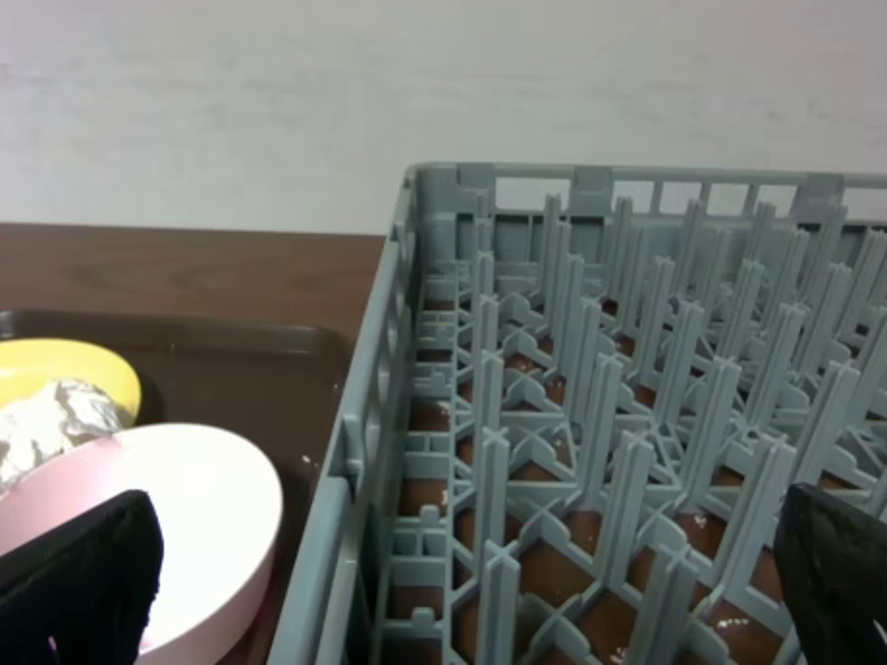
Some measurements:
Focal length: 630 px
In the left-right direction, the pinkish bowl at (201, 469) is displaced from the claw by 11.9 cm to the left.
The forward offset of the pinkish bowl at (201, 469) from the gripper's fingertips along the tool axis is 16.2 cm.
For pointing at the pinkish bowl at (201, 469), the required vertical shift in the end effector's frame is down.
